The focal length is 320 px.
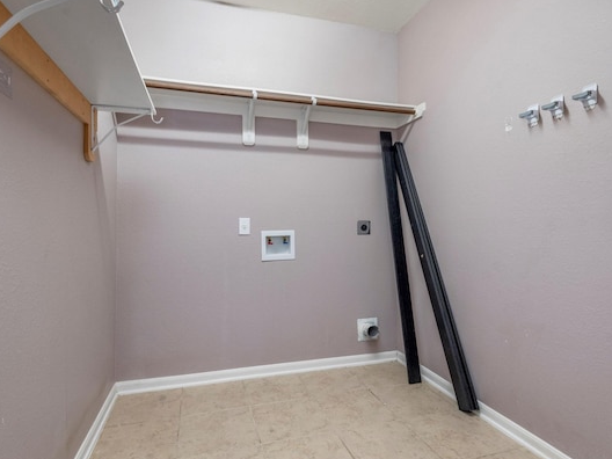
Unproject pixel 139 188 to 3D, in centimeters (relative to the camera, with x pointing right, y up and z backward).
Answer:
(-106, 26, -206)

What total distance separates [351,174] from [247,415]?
172 centimetres

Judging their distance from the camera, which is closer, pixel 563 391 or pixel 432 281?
pixel 563 391

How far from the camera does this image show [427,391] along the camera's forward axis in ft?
6.80

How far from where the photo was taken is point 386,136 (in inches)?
95.7

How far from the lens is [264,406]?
1.90 meters

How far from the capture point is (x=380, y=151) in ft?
8.28

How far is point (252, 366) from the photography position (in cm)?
226

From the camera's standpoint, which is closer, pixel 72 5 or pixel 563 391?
pixel 72 5

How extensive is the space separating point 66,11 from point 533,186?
6.05 feet

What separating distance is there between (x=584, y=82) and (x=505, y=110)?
0.36m

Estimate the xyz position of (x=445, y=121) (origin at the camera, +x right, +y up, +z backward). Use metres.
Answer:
(0.88, 0.69, -2.02)

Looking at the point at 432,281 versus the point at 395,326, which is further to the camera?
the point at 395,326

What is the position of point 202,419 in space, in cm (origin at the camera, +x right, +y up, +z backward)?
(-56, -103, -179)

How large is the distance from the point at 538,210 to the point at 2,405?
204 centimetres

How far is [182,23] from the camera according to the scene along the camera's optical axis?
2.13 meters

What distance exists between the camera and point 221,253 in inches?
86.7

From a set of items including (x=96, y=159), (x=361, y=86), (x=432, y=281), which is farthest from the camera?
(x=361, y=86)

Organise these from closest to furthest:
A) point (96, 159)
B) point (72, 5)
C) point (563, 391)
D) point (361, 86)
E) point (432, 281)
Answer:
point (72, 5)
point (563, 391)
point (96, 159)
point (432, 281)
point (361, 86)

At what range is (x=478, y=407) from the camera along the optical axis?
181 cm

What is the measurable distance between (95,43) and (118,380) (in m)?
1.91

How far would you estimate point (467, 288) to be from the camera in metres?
1.88

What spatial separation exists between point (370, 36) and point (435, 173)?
1.26m
